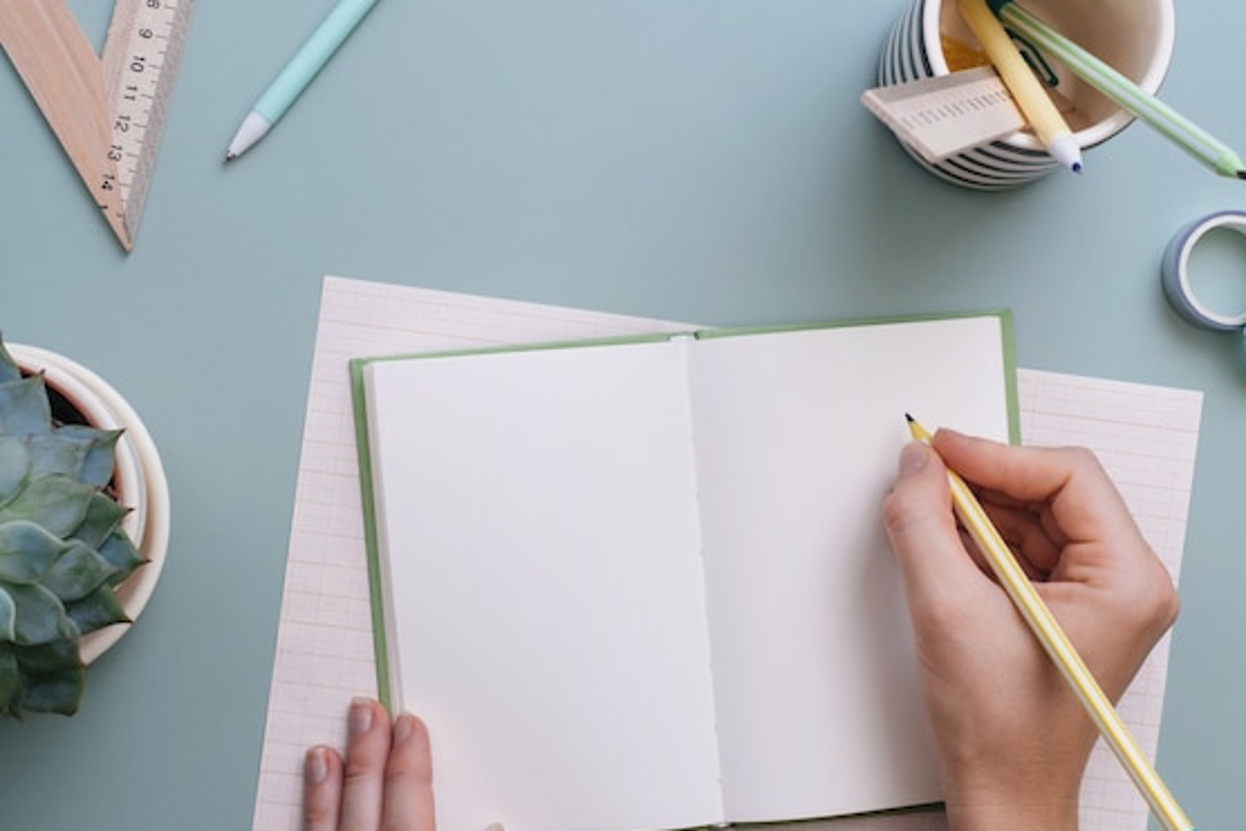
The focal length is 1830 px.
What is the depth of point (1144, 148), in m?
0.591
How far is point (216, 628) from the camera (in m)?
0.573
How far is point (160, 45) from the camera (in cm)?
57.0
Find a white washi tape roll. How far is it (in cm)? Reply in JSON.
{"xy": [1186, 249], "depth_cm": 58.4}
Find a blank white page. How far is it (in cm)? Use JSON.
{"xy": [541, 567], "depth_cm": 57.2}
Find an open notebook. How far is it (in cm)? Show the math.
Pixel: (662, 570)
Edge pixels: (379, 646), (1011, 435)
Span in the image = sqrt((1011 - 379)**2 + (646 - 435)**2) = 666 px
Physical span ~ 20.9 cm
Depth = focal length * physical span / span in the image = 1830 * 20.9 / 666 = 57.4 cm
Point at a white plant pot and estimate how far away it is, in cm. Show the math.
Pixel: (124, 478)
Edge pixels: (86, 368), (144, 608)
Span in the image = sqrt((144 - 86)**2 + (608 - 368)**2) = 247 px
Physical span ~ 7.2 cm
Depth = focal length * physical span / span in the image = 1830 * 7.2 / 247 = 53.3 cm
